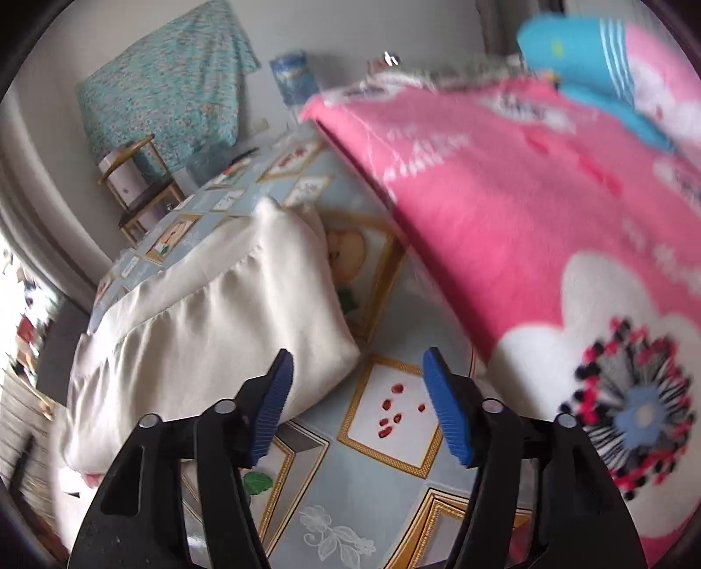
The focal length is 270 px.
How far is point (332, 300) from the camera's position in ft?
0.65

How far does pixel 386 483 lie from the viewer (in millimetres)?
147

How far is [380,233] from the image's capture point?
281mm

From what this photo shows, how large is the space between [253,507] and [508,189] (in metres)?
0.40

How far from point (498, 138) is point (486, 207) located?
0.712 feet

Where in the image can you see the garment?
(210, 324)

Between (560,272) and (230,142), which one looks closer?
(560,272)

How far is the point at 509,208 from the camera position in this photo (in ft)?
0.77

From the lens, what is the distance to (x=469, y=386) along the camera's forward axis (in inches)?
3.43

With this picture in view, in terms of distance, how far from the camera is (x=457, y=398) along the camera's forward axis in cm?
8.1

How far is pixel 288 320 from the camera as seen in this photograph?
7.95 inches

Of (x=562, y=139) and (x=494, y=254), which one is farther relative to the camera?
(x=562, y=139)

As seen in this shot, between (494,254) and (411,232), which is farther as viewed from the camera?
(411,232)

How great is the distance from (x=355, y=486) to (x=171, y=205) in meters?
2.08

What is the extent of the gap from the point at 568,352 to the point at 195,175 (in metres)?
1.96

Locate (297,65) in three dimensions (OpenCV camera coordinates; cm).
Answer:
(-37.4, -138.2, 122.0)

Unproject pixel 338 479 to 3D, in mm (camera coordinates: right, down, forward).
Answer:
(-14, 138, 158)

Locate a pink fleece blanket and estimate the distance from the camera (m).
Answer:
[504, 210], 0.232 m

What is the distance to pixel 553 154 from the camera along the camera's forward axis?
0.964 ft
